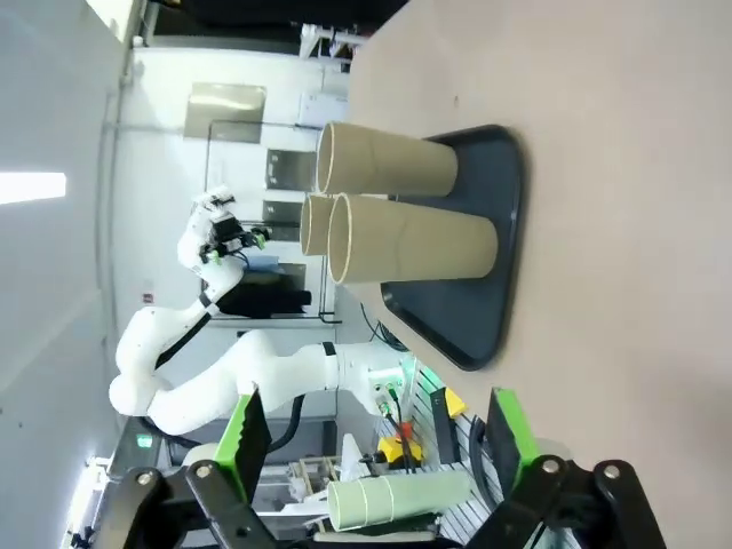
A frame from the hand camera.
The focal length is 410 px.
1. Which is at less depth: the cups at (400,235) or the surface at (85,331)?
the cups at (400,235)
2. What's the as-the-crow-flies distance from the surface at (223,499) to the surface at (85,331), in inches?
roughly 162.8 in
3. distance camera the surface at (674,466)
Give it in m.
roughly 0.199 m
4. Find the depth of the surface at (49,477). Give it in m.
roughly 2.280 m
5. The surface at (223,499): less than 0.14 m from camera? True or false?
true
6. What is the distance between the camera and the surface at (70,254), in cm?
roughly 287.2 cm
